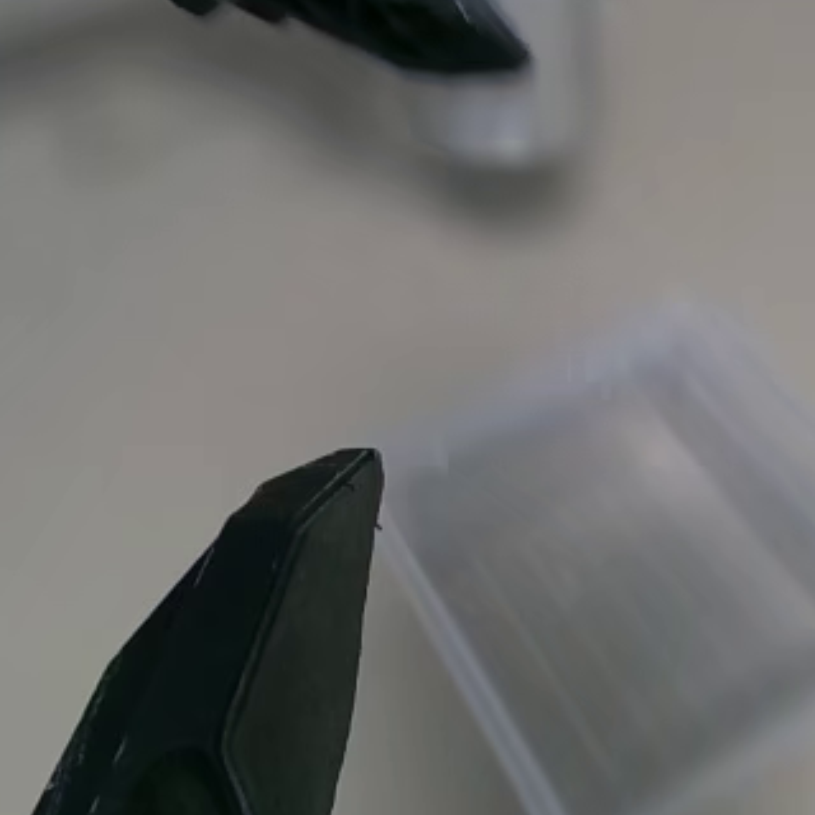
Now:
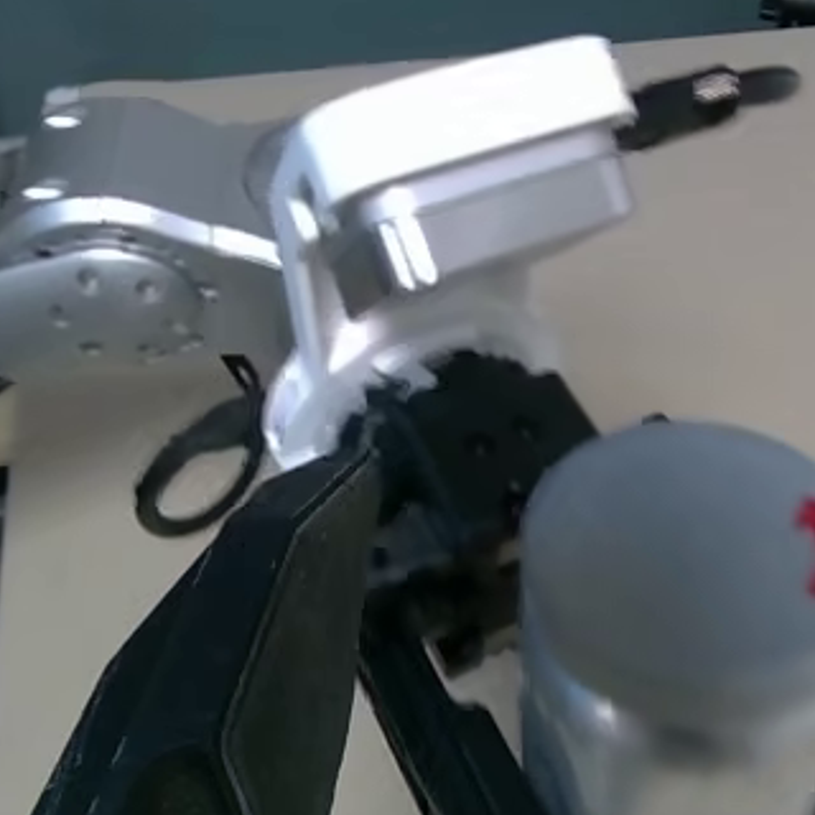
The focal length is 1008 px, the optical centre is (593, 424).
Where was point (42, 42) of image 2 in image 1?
out of view
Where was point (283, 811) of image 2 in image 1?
on the gripper
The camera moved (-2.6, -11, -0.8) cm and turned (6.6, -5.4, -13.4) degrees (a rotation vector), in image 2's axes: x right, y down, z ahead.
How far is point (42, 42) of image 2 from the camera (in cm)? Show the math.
Same point in image 1: out of view, so can't triangulate
Depth by eye: about 103.6 cm
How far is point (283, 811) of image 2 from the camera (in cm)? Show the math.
Same point in image 1: it moves with the camera, so can't triangulate
Depth by eye: about 8.6 cm
